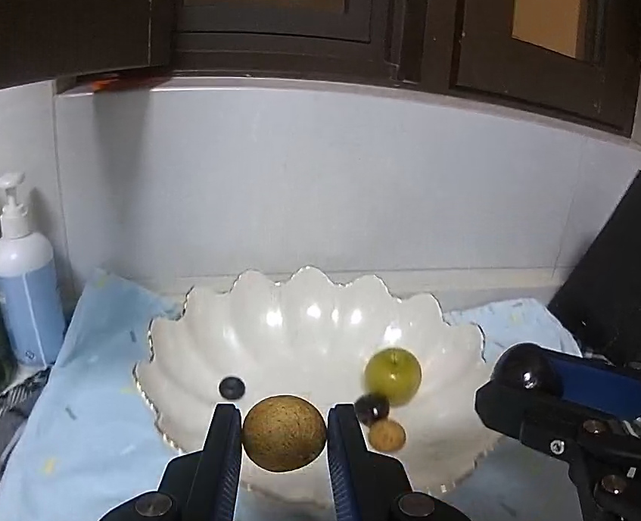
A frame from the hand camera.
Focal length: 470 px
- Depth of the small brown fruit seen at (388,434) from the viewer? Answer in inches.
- 12.7 inches
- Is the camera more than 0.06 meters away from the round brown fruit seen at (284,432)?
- Yep
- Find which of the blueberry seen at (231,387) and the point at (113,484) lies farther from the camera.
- The blueberry seen at (231,387)
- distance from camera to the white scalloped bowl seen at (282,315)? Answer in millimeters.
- 446 millimeters
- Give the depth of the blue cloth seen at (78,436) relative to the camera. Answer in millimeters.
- 308 millimeters
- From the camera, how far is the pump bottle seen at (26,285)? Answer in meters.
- 0.331 meters
